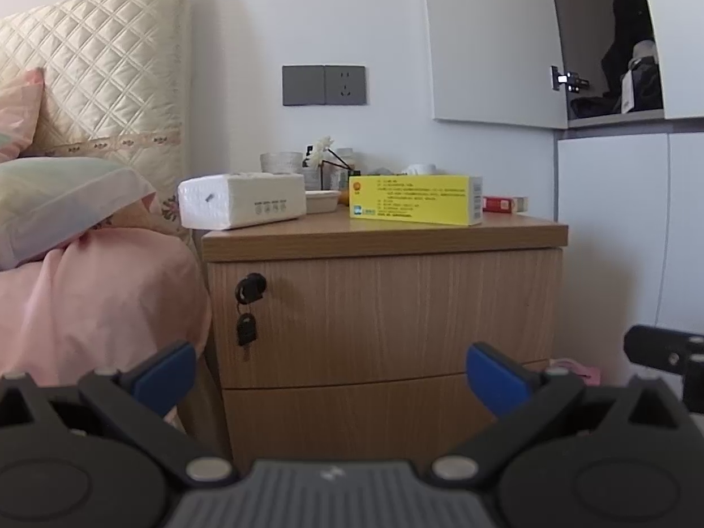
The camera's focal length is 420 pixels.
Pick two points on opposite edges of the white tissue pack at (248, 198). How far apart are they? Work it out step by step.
True span ≈ 15.8 cm
Edges: (179, 205), (305, 194)
Apparent span = √((305 - 179)² + (205 - 194)²) = 126 px
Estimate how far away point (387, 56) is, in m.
0.82
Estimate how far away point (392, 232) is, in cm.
41.2
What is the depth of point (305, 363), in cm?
43.5
